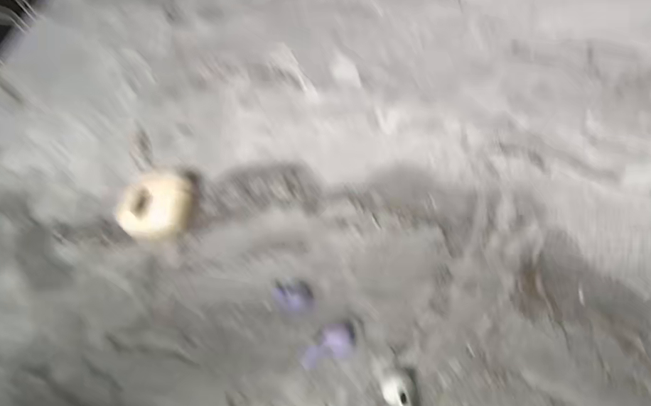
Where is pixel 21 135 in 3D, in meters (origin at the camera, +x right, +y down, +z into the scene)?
(-0.286, -0.061, 0.538)

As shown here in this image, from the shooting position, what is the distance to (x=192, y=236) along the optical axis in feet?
1.212

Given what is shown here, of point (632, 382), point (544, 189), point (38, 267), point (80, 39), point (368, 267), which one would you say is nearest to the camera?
point (632, 382)

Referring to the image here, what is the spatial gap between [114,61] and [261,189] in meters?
0.267

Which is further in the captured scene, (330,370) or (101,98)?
(101,98)

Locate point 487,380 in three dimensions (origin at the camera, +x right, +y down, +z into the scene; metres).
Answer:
(0.082, 0.085, 0.228)

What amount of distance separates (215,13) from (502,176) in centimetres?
34.7

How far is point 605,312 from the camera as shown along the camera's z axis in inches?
8.50

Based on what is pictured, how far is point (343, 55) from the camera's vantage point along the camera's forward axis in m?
0.395

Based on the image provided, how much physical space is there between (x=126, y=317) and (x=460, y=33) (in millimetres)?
304

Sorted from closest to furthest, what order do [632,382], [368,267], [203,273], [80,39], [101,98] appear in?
[632,382] → [368,267] → [203,273] → [101,98] → [80,39]

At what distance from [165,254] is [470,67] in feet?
0.830

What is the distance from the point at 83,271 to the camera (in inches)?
15.80

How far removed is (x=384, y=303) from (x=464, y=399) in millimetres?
69

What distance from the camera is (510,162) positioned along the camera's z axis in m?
0.280

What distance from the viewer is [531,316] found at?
0.762ft

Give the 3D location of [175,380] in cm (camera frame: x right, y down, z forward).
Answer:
(-8.8, 10.3, 31.5)

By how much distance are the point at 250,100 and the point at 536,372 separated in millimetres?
300

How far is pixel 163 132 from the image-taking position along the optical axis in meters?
0.444

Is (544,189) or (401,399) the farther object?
(544,189)

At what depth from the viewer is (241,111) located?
0.415 meters

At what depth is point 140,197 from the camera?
1.243 feet

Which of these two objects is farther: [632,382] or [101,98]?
[101,98]
